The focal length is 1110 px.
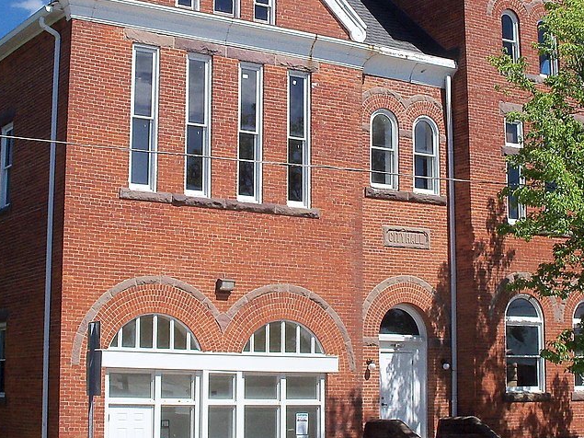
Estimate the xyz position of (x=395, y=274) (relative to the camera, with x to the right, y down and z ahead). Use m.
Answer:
(2.20, 1.18, 23.63)

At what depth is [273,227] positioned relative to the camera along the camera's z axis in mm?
21581

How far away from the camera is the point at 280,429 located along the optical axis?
2146 cm

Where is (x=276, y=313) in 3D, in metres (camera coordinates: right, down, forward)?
(-0.30, 1.80, 21.45)

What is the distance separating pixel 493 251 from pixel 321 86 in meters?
5.39

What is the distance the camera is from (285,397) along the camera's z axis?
21.6 meters

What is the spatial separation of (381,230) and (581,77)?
5.32 metres

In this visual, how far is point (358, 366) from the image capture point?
884 inches

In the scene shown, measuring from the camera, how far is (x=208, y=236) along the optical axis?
20799 millimetres

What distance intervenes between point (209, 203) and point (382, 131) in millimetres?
5166

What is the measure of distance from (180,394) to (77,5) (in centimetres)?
727

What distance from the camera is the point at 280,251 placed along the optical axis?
21587mm

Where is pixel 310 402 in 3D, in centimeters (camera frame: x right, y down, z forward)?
(36, 356, 2185)

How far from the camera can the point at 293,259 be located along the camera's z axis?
21.7m

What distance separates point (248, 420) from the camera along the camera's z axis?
21152 mm

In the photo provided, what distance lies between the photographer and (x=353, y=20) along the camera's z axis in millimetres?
23122

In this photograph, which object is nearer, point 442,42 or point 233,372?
point 233,372

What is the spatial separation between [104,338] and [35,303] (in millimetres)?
1720

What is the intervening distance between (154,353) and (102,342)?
979 mm

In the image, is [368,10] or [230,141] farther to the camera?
[368,10]
